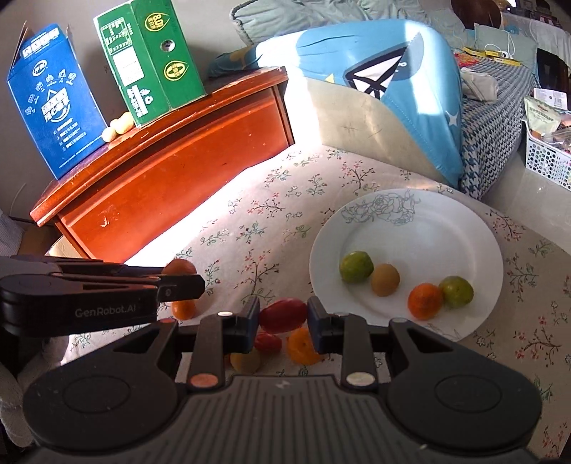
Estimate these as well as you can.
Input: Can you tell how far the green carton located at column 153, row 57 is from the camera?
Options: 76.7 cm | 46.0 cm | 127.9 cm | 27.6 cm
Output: 27.6 cm
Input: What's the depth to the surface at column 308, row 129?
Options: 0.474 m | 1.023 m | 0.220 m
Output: 0.474 m
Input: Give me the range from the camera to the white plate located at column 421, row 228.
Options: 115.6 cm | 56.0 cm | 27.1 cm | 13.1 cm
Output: 27.1 cm
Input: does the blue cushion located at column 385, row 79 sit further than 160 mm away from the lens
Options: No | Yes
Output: Yes
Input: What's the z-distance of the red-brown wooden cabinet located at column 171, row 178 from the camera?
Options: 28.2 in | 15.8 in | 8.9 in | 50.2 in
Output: 15.8 in
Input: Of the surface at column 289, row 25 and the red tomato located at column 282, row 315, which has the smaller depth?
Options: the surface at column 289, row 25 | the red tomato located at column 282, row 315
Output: the red tomato located at column 282, row 315
